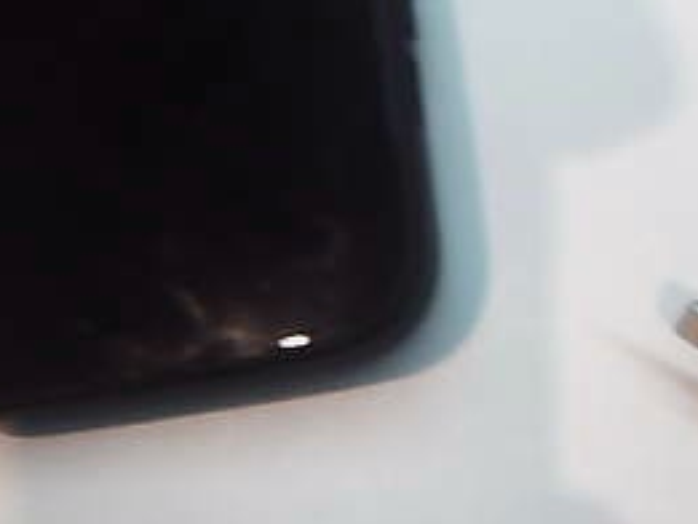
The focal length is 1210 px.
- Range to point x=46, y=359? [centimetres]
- I'd estimate 16.1 centimetres.
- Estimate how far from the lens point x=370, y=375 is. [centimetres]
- The camera is 15.6 centimetres from point x=370, y=375.
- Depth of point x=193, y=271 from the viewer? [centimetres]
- Depth: 15.6 centimetres.
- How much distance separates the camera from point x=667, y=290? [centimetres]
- Somewhere near 14.6 centimetres.
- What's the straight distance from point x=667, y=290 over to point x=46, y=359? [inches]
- Roughly 3.1 inches.
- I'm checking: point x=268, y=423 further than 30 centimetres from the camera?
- no
